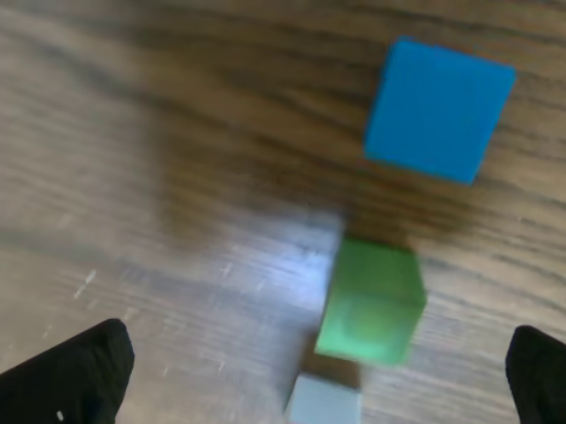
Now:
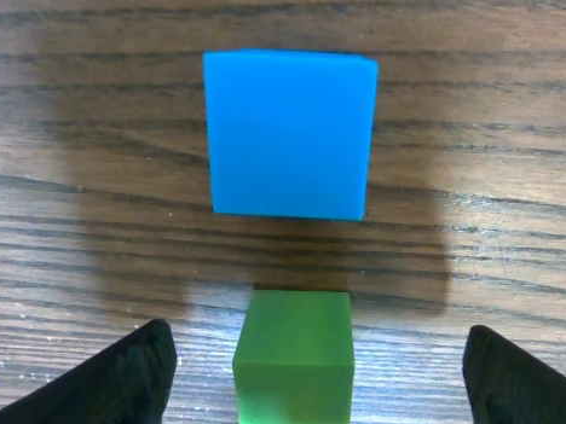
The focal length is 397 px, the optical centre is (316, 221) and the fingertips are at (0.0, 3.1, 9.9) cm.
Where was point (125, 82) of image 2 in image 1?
[297, 51]
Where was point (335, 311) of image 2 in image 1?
[408, 266]
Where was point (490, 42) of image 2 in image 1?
out of view
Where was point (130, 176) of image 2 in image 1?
[276, 124]
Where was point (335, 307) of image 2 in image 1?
[406, 265]
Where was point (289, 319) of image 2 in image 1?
[373, 263]
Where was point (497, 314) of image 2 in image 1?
[531, 300]
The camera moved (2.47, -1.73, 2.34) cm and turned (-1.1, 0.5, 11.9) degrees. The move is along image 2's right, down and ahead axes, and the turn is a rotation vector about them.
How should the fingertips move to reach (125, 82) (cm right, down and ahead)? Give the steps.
In image 1: (297, 51)
Lens distortion: small
Without the rotation = (297, 51) rotated by (1.1, -0.5, -11.9) degrees = (258, 50)
Disparity in x = 258 − 125 = 133 px
Pixels from centre = 258 − 316 = -58 px
Depth = (focal length × move right − pixels from centre × move ahead) / disparity = (397 × 2.47 − (-58) × 2.34) / 133 = (980.59 − (-135.72)) / 133 = 1116.31 / 133 = 8.4 cm
Right of the camera = (x − centre x) × depth / focal length = (125 − 316) × 8.4 / 397 = -4.0 cm
Down from the camera = (y − centre y) × depth / focal length = (82 − 221) × 8.4 / 397 = -2.9 cm
From the fingertips = (right, down, depth) − fingertips = (-4.0, -2.9, 8.4) − (0.0, 3.1, 9.9) = (-4.0, -6.0, -1.5) cm
Between the fingers? no
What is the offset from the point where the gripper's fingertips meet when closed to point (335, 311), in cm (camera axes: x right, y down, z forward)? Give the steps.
In image 1: (408, 266)
Lens distortion: small
Without the rotation = (408, 266) rotated by (1.1, -0.5, -11.9) degrees = (411, 239)
Disparity in x = 411 − 335 = 76 px
Pixels from centre = 411 − 316 = 95 px
Depth = (focal length × move right − pixels from centre × move ahead) / disparity = (397 × 2.47 − 95 × 2.34) / 76 = (980.59 − 222.3) / 76 = 758.29 / 76 = 10.0 cm
Right of the camera = (x − centre x) × depth / focal length = (335 − 316) × 10.0 / 397 = 0.5 cm
Down from the camera = (y − centre y) × depth / focal length = (311 − 221) × 10.0 / 397 = 2.3 cm
From the fingertips = (right, down, depth) − fingertips = (0.5, 2.3, 10.0) − (0.0, 3.1, 9.9) = (0.5, -0.8, 0.1) cm
Between the fingers? yes
